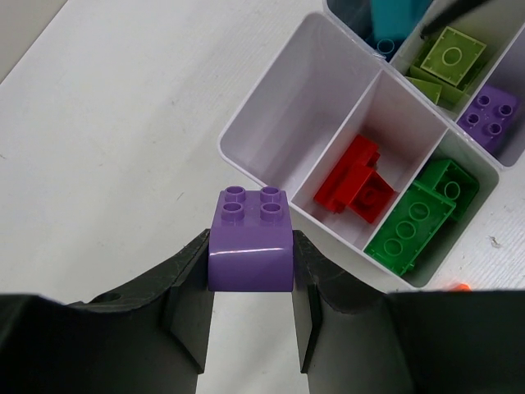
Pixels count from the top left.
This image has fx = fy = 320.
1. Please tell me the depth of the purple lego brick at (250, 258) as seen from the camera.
Its depth is about 119 millimeters.
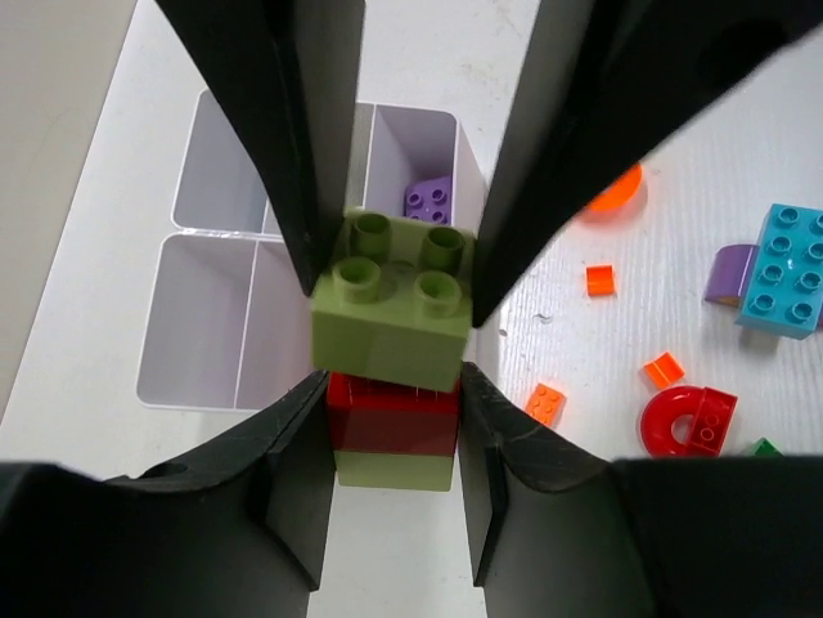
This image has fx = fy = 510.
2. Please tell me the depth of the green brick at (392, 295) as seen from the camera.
Its depth is about 103 millimeters.
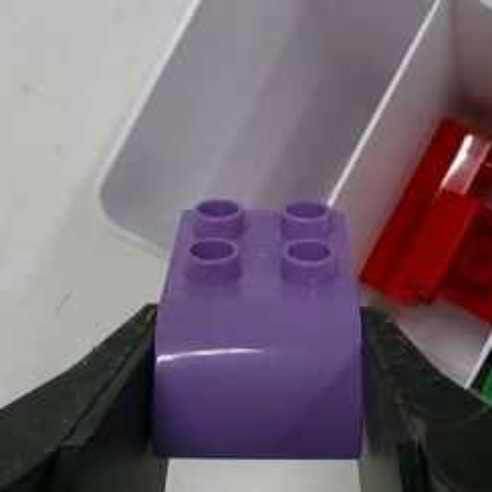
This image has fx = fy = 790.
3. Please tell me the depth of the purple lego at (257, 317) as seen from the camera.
Its depth is about 125 millimeters.
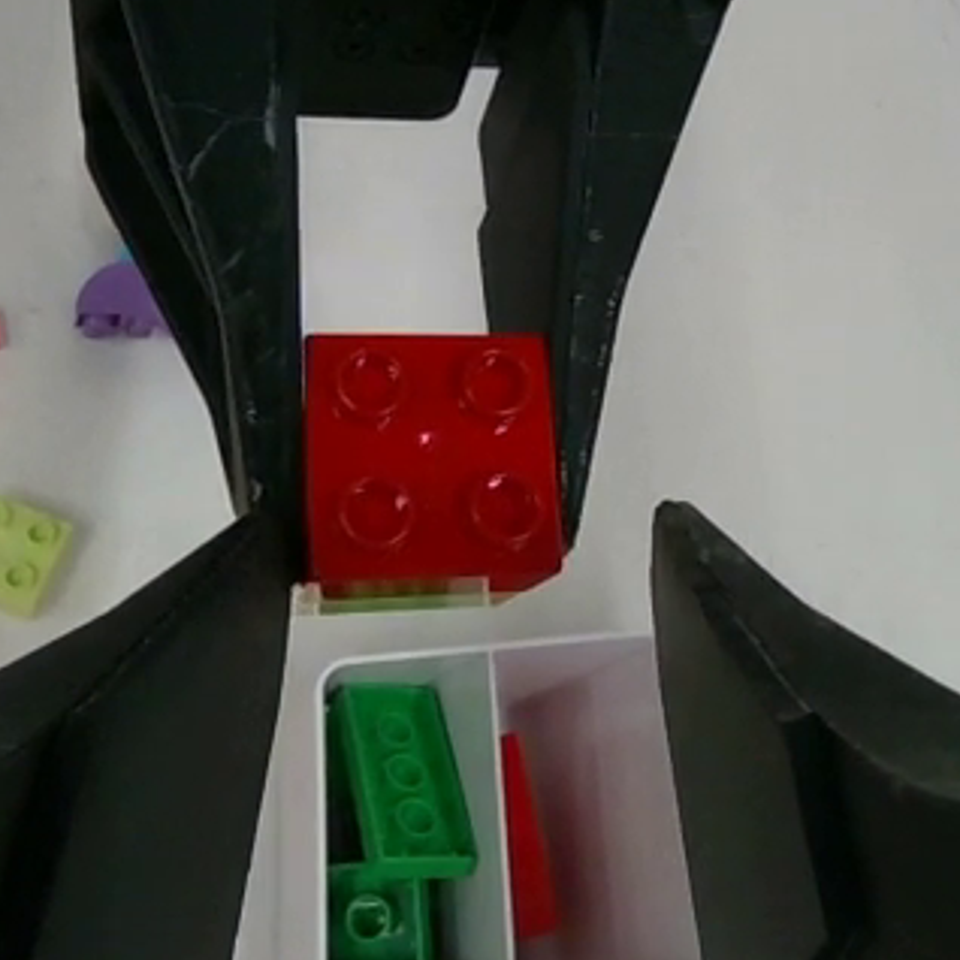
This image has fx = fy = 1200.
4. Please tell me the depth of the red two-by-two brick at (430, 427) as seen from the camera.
Its depth is about 152 millimeters.
